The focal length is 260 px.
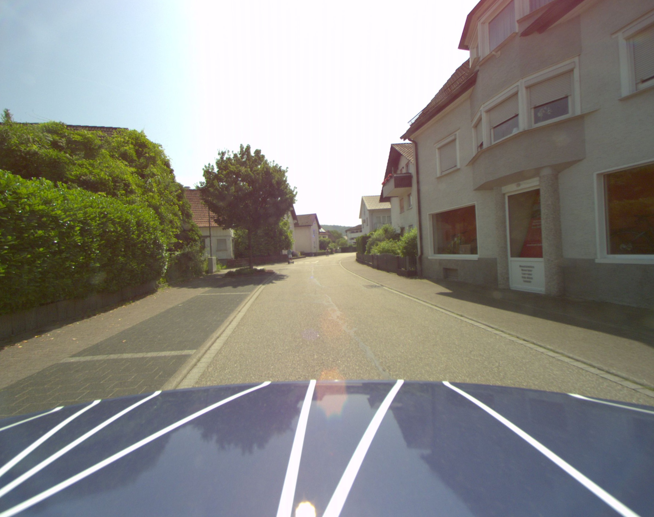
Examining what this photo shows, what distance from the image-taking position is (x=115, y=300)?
310 inches

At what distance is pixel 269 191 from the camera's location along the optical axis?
16.2 meters

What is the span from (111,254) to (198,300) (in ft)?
9.47

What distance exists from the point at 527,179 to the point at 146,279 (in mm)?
11955

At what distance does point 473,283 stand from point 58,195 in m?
11.8

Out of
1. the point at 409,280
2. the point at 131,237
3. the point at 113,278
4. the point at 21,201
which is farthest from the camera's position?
the point at 409,280

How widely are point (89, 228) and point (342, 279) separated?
427 inches

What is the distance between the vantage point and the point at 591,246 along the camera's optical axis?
6030mm

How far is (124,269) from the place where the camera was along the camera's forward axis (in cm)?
732

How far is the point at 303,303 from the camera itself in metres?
8.00

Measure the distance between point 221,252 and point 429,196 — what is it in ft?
80.1

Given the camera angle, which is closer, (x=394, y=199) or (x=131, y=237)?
(x=131, y=237)

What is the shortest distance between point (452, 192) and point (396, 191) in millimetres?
13193

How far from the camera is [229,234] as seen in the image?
2925cm

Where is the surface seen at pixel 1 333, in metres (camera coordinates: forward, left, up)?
(4.52, 6.07, -1.40)

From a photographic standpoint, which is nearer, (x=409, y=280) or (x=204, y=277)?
(x=409, y=280)

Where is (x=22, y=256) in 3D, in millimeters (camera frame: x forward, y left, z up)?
(4257, 5376, 32)

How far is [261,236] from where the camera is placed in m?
32.6

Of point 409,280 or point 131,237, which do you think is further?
point 409,280

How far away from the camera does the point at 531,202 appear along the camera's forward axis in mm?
7952

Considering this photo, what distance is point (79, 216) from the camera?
554cm

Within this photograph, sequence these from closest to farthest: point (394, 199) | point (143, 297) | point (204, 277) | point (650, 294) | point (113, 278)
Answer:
point (650, 294) → point (113, 278) → point (143, 297) → point (204, 277) → point (394, 199)

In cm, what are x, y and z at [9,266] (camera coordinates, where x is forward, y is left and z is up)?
(402, 532, -12)
